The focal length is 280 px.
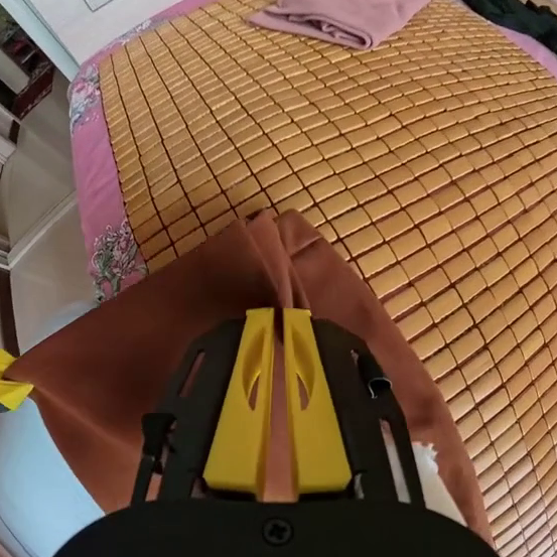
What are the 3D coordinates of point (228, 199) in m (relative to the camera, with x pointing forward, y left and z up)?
(0.318, 0.058, 0.091)

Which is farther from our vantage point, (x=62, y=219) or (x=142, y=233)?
(x=62, y=219)

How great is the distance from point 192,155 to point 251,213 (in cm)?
12.7

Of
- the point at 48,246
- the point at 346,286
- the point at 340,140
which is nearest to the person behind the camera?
the point at 346,286

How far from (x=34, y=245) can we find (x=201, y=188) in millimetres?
1392

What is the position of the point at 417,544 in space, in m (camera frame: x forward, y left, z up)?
(0.034, -0.027, -0.050)

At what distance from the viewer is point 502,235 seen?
0.265 m

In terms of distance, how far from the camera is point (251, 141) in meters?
0.333

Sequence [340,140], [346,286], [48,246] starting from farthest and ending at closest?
[48,246] > [340,140] > [346,286]

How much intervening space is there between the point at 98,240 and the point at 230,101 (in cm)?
27.1

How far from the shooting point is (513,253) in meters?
0.258

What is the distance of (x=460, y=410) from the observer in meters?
0.225

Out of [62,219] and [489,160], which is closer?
[489,160]

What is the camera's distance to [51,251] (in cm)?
108.5

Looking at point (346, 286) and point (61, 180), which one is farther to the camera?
point (61, 180)

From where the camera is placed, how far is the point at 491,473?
200 mm

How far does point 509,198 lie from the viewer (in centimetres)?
27.3

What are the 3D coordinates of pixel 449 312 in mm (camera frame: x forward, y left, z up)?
(252, -173, -31)

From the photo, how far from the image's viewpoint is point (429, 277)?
264 millimetres

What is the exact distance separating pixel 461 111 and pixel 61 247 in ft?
4.805

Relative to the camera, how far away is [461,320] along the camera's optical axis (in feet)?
0.815

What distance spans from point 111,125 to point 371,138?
0.419m

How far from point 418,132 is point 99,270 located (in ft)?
1.486
